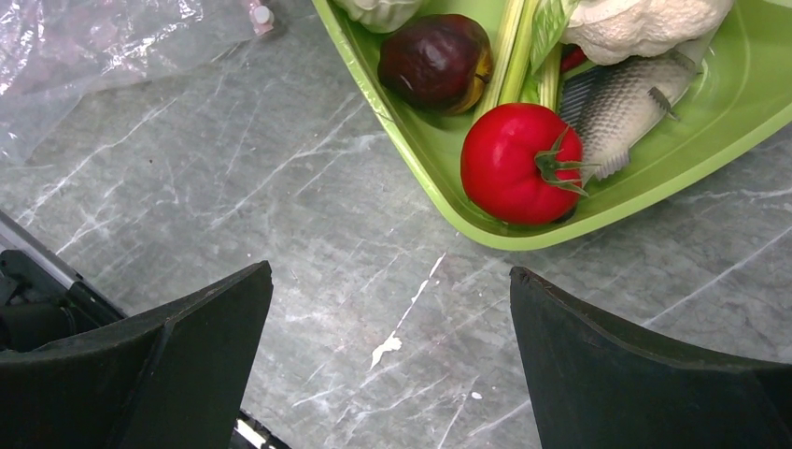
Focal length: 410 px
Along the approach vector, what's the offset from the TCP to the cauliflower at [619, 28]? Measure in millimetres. Around 157 mm forward.
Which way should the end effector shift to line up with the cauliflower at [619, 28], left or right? Right, judging by the image.
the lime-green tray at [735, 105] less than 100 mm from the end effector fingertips no
